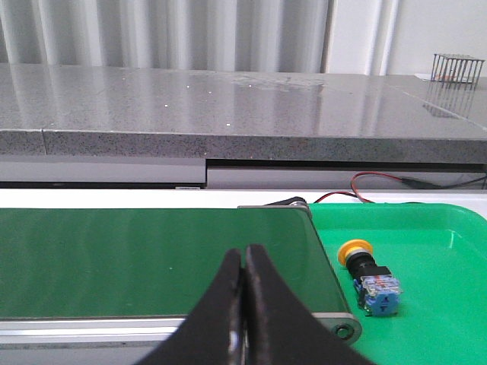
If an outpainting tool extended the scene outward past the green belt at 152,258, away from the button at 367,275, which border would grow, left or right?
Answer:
Left.
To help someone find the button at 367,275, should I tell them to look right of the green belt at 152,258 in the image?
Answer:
Yes.
